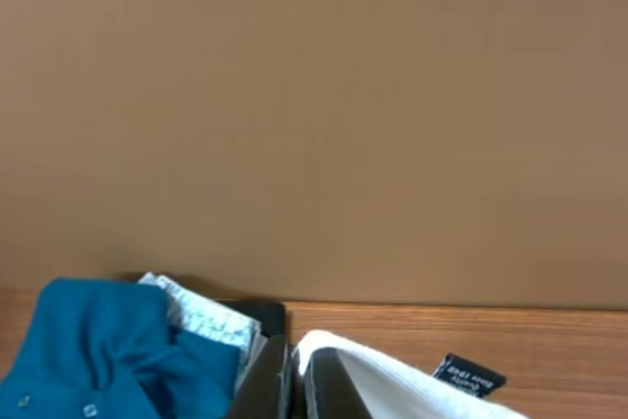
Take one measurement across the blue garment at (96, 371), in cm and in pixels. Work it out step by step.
True size: about 21.8 cm
Endpoints: (11, 371), (236, 371)
Size in pixels = 236 - 11 = 225 px
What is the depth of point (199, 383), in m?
0.457
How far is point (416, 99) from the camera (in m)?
0.404
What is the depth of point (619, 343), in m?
0.534
